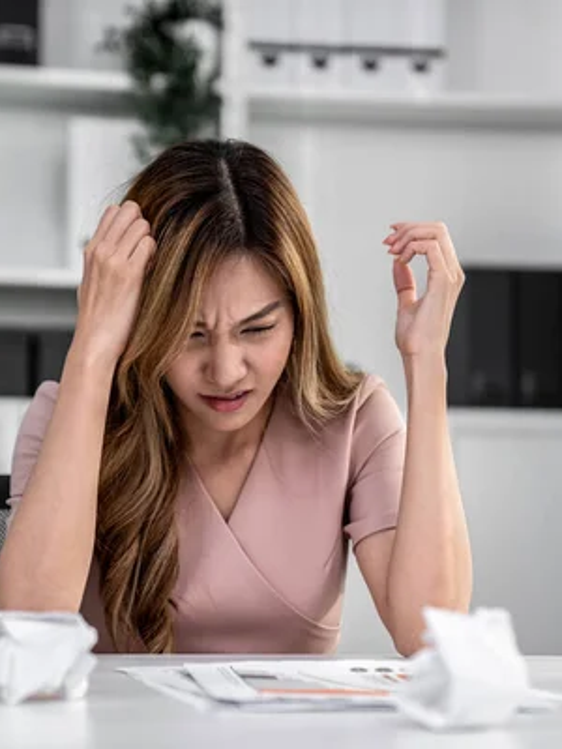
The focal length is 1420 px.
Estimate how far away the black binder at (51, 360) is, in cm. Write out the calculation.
Opposite edges: (39, 330), (35, 391)
True span ≈ 12.6 cm
Span in pixels = √((39 − 35)² + (391 − 330)²) = 61 px
Depth = focal length × true span ÷ span in pixels = 1420 × 12.6 ÷ 61 = 293.3 cm
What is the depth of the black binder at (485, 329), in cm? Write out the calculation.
Opposite edges: (480, 268), (480, 407)
True span ≈ 29.2 cm
Span in pixels = 407 − 268 = 139 px
Depth = focal length × true span ÷ span in pixels = 1420 × 29.2 ÷ 139 = 298.3 cm
